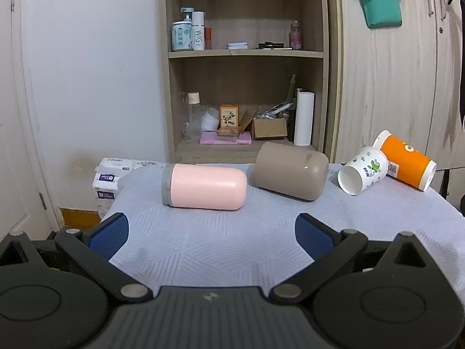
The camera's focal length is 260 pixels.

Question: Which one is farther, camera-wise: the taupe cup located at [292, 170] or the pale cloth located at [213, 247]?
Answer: That would be the taupe cup.

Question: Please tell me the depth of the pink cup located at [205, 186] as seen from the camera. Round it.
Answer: I'd estimate 35 cm.

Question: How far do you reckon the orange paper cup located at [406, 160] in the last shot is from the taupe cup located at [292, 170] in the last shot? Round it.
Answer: Best guess: 25 cm.

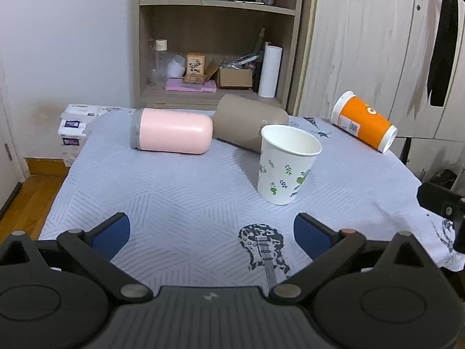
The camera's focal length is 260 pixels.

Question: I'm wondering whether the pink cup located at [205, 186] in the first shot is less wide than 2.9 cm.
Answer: no

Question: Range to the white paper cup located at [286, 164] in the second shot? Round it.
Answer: Its depth is about 27 cm.

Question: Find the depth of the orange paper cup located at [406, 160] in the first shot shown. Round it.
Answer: About 38 cm.

